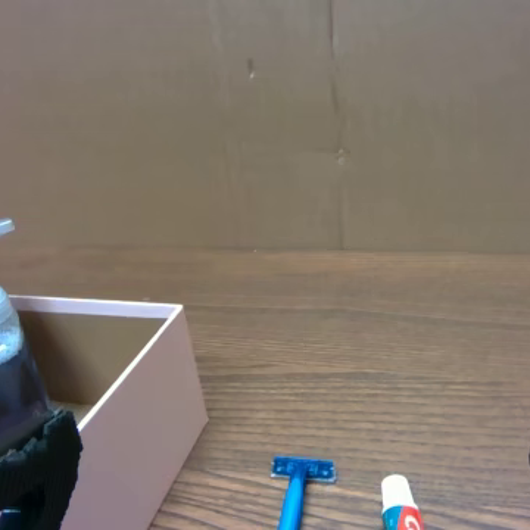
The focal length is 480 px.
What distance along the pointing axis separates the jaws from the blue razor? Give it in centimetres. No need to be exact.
Around 15 centimeters.
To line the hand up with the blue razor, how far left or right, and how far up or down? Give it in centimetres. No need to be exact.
0 centimeters to the right, then 18 centimeters down.
